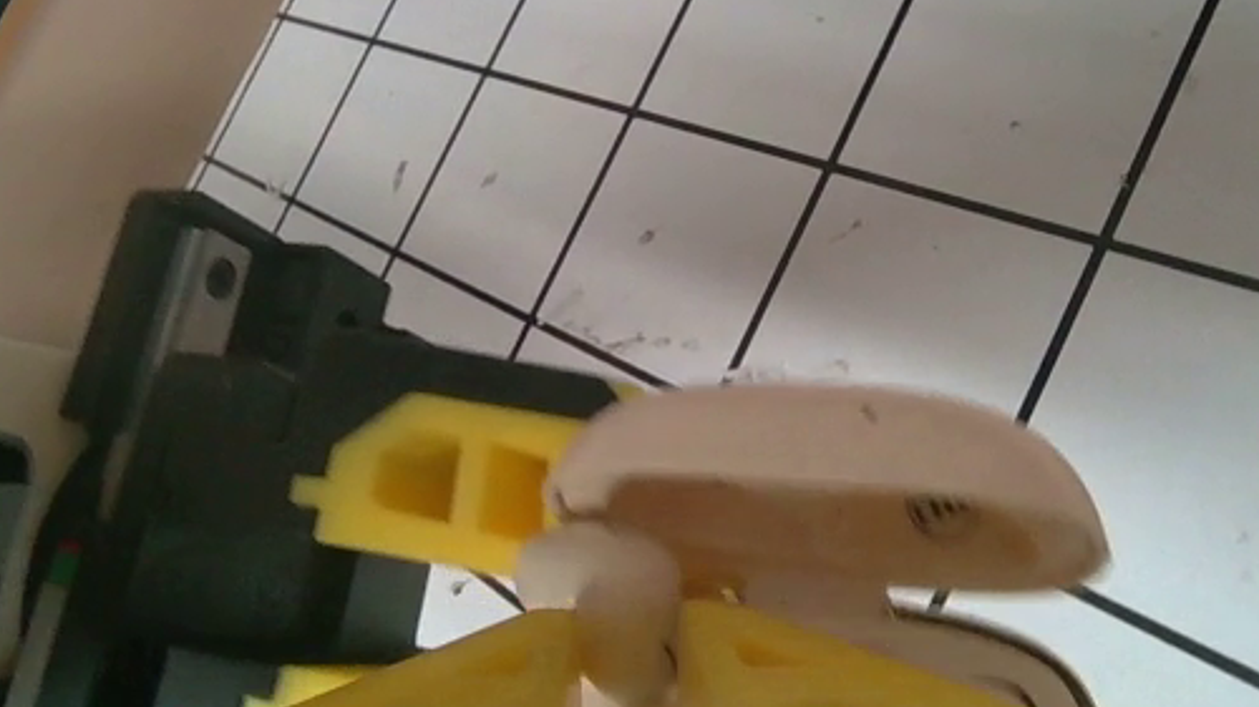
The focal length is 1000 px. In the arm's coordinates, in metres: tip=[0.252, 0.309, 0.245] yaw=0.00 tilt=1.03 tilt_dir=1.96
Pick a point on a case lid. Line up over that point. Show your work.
Case lid: at (834, 484)
Spot straight below the gripper: (628, 658)
Error right in the picture ≈ 0.021 m
Error up in the picture ≈ 0.014 m
Picture right, in the arm's axes = (cos(yaw), sin(yaw)) = (cos(0.00), sin(0.00)) = (1.000, 0.000)
Picture up, in the arm's axes = (-sin(yaw), cos(yaw)) = (0.000, 1.000)
Move = error right * picture right + error up * picture up = 0.021 * (1.000, 0.000) + 0.014 * (0.000, 1.000) = (0.021, 0.014) m
New position = tip + move = (0.252, 0.309) + (0.021, 0.014) = (0.273, 0.323) m
Length of the move = sqrt(0.021^2 + 0.014^2) = 0.025 m
Lined up before the move (within 0.02 m)? 0.025 >= 0.02, so no
